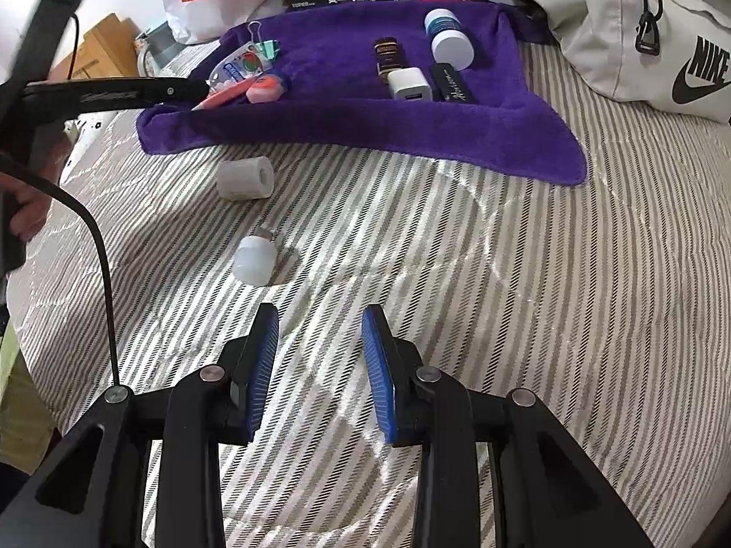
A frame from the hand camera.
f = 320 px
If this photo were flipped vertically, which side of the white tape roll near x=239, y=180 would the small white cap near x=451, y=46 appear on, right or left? right
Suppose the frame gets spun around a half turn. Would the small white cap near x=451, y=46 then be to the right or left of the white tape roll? left
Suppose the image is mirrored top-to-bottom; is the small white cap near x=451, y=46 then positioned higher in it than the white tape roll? no
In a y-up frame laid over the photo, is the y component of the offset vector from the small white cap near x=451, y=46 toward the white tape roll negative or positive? negative
